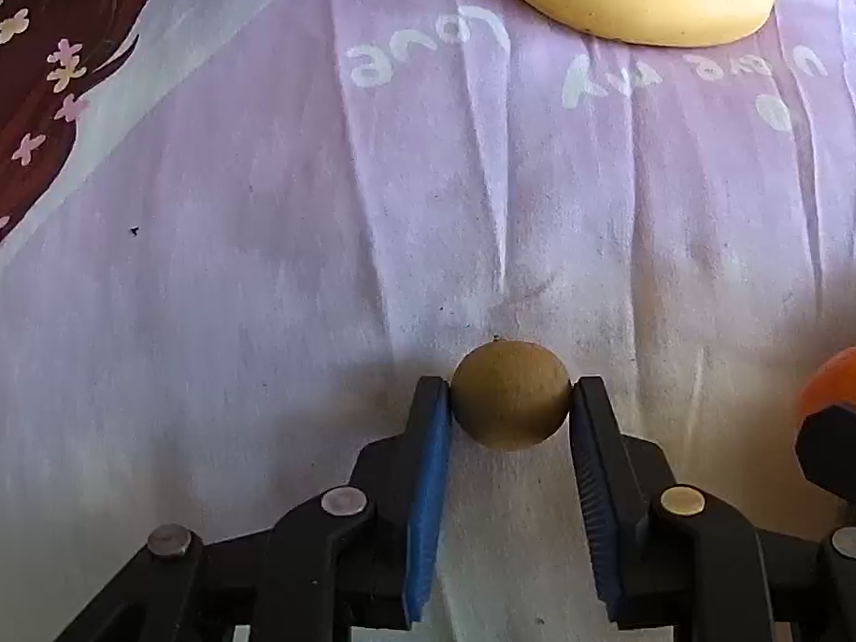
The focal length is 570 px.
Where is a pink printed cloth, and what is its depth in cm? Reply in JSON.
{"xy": [120, 235], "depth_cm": 11.5}
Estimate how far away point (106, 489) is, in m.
0.095
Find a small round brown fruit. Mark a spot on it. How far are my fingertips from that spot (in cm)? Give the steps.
Where the fingertips would meet: pixel (502, 397), depth ≈ 13.1 cm
Small round brown fruit: pixel (508, 392), depth ≈ 11.2 cm
Forward = object depth − fingertip depth = 11.2 − 13.1 = -1.9 cm
Right of the fingertips ≈ 0.1 cm
Down from the fingertips ≈ -0.6 cm
Total distance = √(forward² + right² + down²) = √((-1.9)² + 0.1² + (-0.6)²) = 2.0 cm
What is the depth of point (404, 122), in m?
0.148
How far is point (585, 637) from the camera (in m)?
0.114
